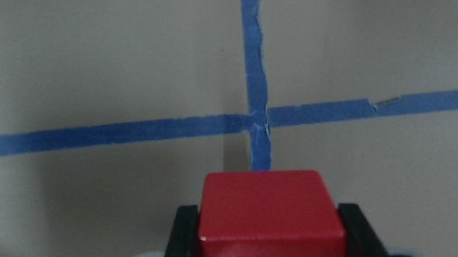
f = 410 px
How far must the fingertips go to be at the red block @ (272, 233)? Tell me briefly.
2.8 cm.

